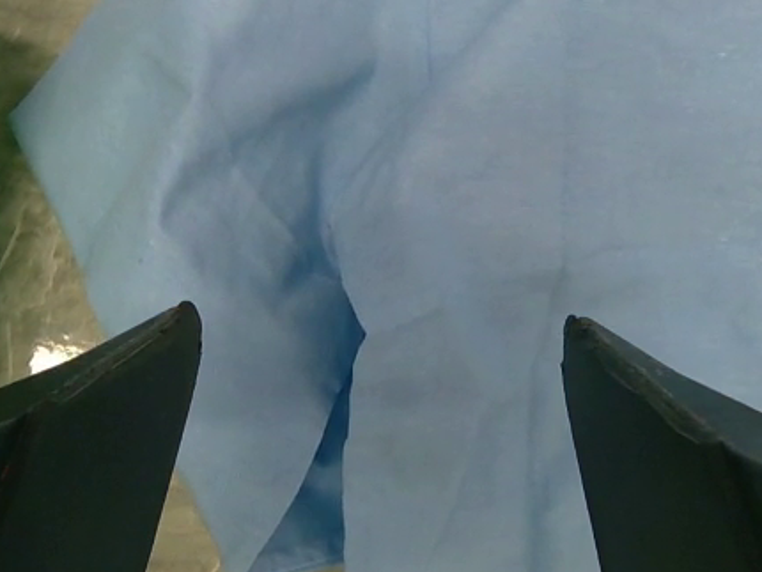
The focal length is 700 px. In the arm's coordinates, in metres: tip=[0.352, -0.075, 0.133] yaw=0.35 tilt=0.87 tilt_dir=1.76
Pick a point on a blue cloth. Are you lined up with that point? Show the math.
Blue cloth: at (438, 85)
Spot straight below the gripper: (334, 283)
Gap right in the picture ≈ 0.039 m
Gap up in the picture ≈ 0.076 m
Picture right, in the arm's axes = (cos(yaw), sin(yaw)) = (cos(0.35), sin(0.35)) = (0.939, 0.343)
Picture up, in the arm's axes = (-sin(yaw), cos(yaw)) = (-0.343, 0.939)
Move = gap right · picture right + gap up · picture up = 0.039 · (0.939, 0.343) + 0.076 · (-0.343, 0.939) = (0.011, 0.085) m
Target = tip + move = (0.352, -0.075) + (0.011, 0.085) = (0.363, 0.010) m
Length of the move = √(0.011² + 0.085²) = 0.086 m
Lined up (within 0.02 m)? 0.086 ≥ 0.02, so no
